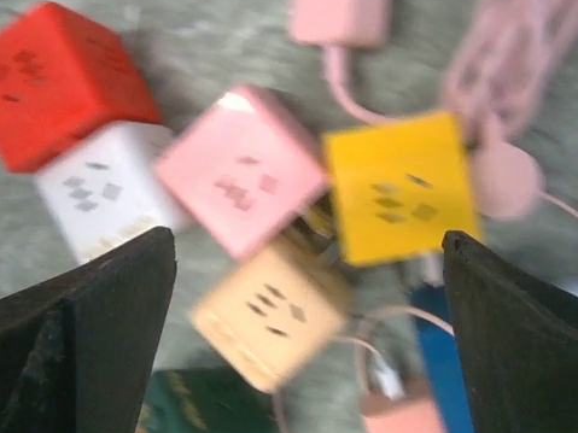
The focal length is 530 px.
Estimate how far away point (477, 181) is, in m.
0.25
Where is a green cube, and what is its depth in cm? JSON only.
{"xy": [205, 416], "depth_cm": 25.5}
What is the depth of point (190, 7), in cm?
28.8
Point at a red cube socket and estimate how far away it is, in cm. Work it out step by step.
Pixel: (52, 82)
Edge pixels: (20, 16), (80, 139)
Span in the image = sqrt((80 - 20)^2 + (139 - 16)^2) = 137 px
True span ≈ 6.2 cm
Depth = focal length * true span / span in the image = 530 * 6.2 / 137 = 24.0 cm
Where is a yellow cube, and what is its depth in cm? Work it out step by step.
Pixel: (397, 163)
Edge pixels: (334, 202), (468, 176)
Span in the image = sqrt((468 - 334)^2 + (202 - 176)^2) = 136 px
True span ≈ 5.8 cm
Depth = focal length * true span / span in the image = 530 * 5.8 / 136 = 22.6 cm
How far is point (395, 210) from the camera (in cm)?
22.6
